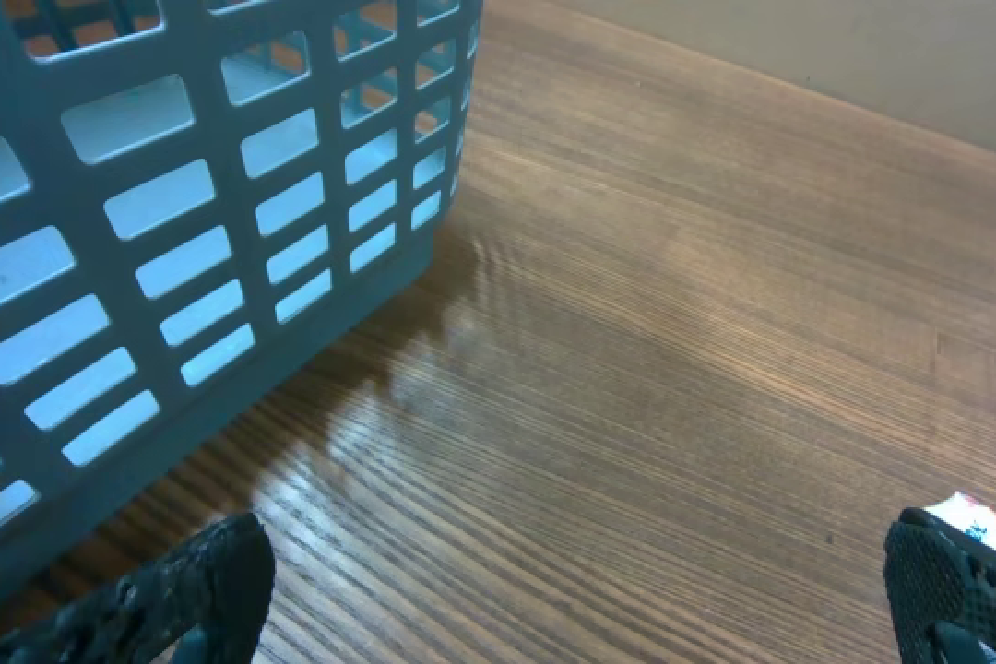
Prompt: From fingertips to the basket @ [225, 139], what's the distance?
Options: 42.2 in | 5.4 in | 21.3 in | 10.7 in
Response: 5.4 in

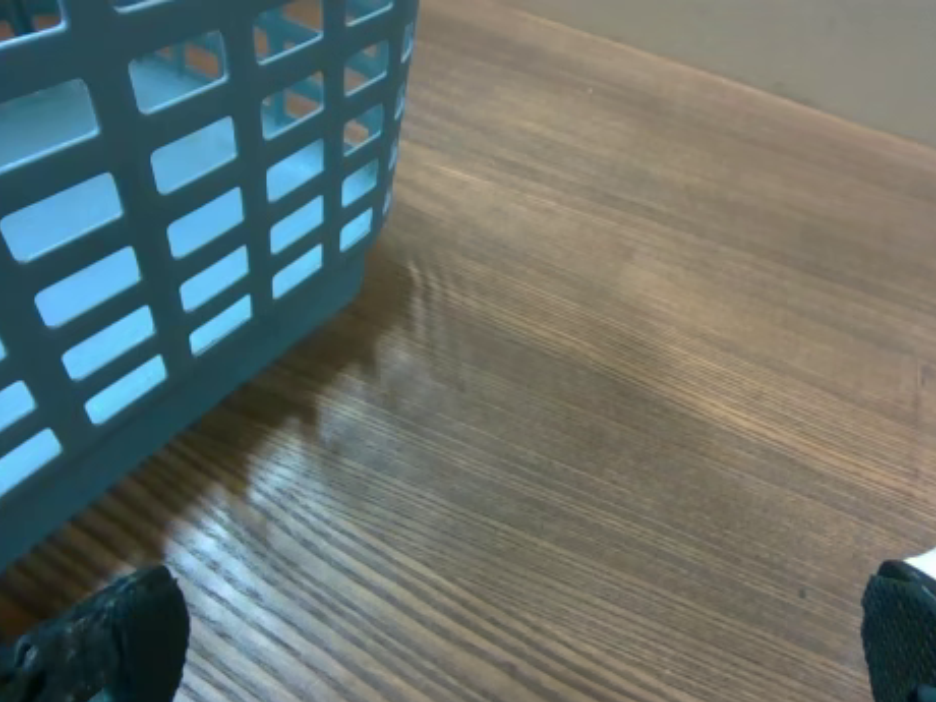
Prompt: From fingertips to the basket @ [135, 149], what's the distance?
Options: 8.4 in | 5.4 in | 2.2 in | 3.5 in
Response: 5.4 in

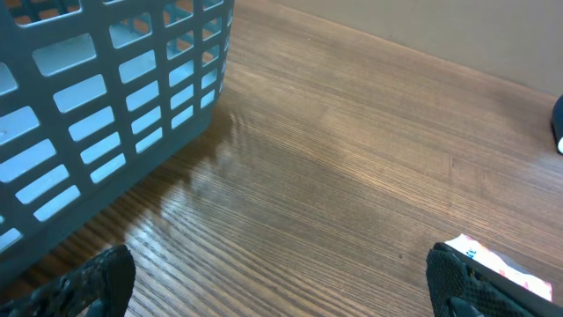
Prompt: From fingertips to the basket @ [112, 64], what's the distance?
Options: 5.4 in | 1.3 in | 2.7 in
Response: 5.4 in

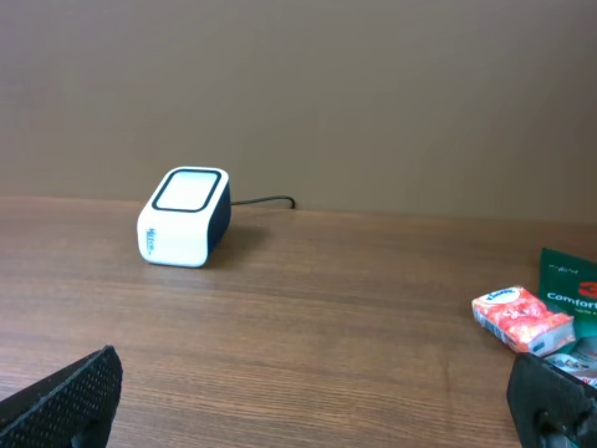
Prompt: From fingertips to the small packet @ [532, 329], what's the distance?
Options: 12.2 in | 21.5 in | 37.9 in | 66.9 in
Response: 12.2 in

